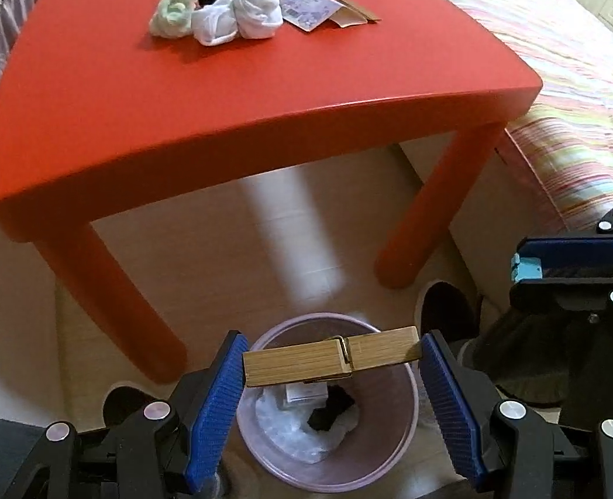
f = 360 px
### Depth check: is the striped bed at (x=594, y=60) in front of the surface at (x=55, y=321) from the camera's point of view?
no

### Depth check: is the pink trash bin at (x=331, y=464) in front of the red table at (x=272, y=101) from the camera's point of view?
no

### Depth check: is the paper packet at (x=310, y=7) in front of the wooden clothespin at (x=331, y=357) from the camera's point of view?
no

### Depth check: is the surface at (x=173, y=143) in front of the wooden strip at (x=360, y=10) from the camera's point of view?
yes

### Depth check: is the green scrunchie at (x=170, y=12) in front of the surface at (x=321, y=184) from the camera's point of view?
yes

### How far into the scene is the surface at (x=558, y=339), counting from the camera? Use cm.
30.4

